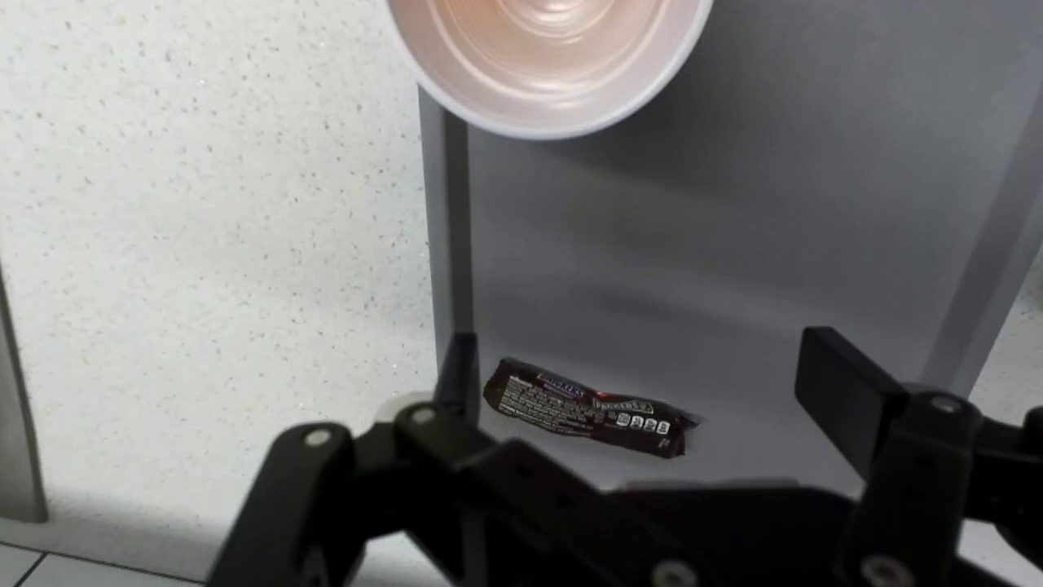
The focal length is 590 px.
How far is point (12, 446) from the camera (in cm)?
42.7
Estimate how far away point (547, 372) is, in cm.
36.1
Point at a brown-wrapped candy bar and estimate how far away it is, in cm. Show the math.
Position in the image: (587, 412)
Edge pixels: (582, 436), (596, 390)
Span in pixels = sqrt((596 - 582)**2 + (436 - 390)**2) = 48 px
Real span ~ 2.9 cm
Depth = focal length * real span / span in pixels = 590 * 2.9 / 48 = 35.6 cm
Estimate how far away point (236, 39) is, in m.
0.287
